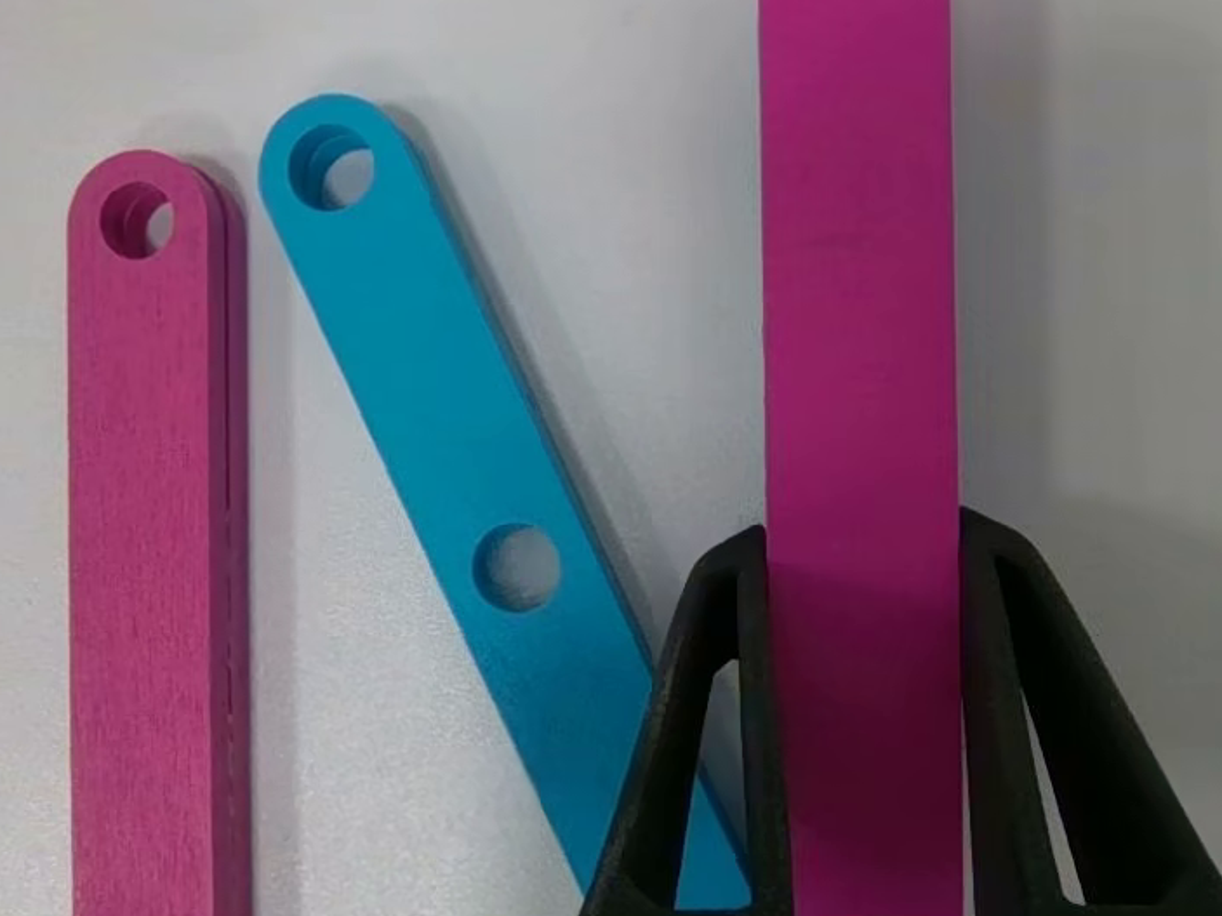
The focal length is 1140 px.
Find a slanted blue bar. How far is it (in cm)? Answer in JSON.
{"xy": [449, 475], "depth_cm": 12.8}
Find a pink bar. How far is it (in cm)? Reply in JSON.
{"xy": [854, 318], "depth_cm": 11.3}
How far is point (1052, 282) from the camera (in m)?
0.13
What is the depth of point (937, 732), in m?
0.12
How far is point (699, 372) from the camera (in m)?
0.13
